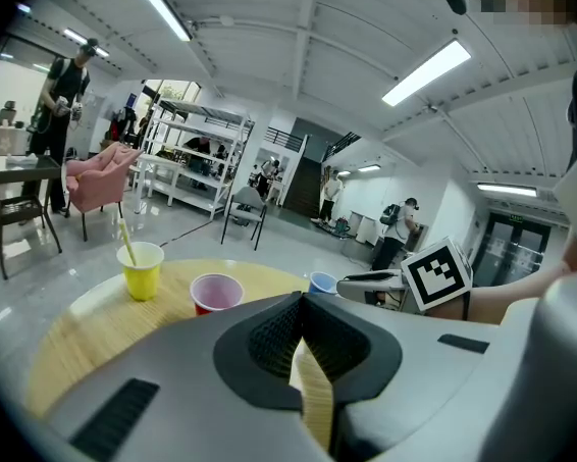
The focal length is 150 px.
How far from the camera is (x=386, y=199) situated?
13.108 feet

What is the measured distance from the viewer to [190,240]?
1.78m

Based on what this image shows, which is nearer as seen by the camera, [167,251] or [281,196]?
[167,251]

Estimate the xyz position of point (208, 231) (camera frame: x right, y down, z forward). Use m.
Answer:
(-1.207, 0.009, 2.210)

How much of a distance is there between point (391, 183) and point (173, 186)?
543.2 centimetres

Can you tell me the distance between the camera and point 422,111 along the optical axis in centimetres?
150.5

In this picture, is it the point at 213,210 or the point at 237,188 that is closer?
the point at 213,210

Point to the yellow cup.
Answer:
[142, 268]

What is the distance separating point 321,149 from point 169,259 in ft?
19.68

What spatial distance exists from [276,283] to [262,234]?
8.675ft

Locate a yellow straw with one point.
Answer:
[126, 239]

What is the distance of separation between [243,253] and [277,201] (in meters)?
3.38

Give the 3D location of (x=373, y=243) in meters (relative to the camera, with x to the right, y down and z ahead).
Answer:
(2.553, 0.395, 4.242)

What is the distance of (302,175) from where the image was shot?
5.33 meters

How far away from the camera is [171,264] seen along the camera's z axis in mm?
320

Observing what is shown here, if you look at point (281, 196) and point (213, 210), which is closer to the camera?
point (213, 210)

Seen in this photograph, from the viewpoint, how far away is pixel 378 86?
1516mm

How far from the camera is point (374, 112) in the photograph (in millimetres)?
2201

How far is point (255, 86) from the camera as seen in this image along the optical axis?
245.0cm
